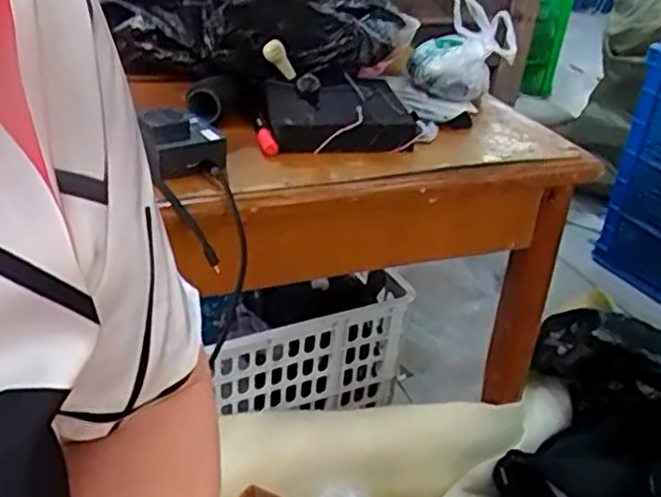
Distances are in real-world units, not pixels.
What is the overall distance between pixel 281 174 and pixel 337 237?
0.373 ft

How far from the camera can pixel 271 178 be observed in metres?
0.69

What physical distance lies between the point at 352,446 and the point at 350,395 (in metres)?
0.11

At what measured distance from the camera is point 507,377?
0.94 metres

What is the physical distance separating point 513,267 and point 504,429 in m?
0.23

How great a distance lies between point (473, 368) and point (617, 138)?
95.6 centimetres

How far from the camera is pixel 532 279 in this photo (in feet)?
2.92

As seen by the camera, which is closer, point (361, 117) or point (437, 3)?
point (361, 117)

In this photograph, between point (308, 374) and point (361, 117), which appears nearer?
point (361, 117)

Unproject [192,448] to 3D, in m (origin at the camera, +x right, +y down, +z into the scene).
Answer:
(-0.072, 0.104, 0.364)

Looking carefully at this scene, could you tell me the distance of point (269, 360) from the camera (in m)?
1.00

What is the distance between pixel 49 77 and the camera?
228 millimetres

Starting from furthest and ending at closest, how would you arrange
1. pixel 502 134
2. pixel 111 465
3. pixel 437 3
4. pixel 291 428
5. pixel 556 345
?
pixel 437 3 > pixel 556 345 > pixel 291 428 > pixel 502 134 > pixel 111 465

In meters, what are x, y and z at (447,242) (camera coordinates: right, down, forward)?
(0.122, -0.006, 0.727)

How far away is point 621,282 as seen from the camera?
161.6 cm

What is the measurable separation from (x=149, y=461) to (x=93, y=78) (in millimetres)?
198

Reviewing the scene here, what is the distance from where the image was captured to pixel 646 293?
1545 mm

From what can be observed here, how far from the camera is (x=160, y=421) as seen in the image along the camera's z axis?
1.190ft

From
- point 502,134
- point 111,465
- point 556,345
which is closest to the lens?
point 111,465

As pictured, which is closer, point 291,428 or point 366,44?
point 366,44

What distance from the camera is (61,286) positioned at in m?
0.22

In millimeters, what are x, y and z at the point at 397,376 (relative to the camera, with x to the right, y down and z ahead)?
(110, 209, 1141)

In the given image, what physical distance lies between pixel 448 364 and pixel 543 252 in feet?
1.33
